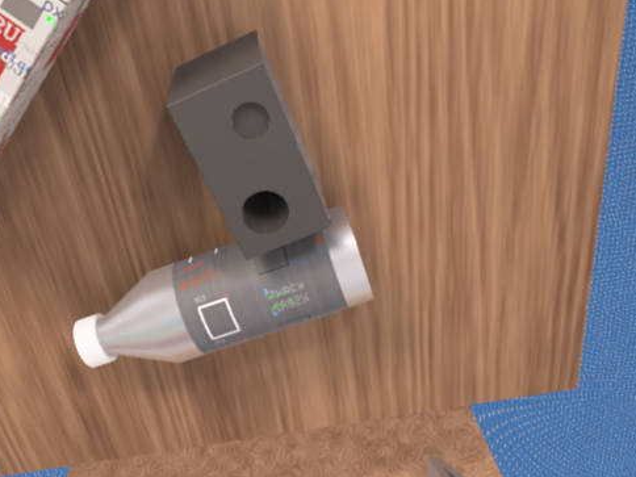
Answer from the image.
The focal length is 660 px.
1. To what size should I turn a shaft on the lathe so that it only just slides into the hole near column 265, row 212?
~2.3 cm.
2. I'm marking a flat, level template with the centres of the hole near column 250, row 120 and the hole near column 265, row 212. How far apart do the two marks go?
~4.5 cm.
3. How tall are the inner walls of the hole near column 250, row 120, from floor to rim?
~0.4 cm.
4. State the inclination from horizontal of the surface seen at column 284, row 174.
~0 deg.
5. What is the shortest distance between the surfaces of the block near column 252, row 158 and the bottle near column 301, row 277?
~1.2 cm.
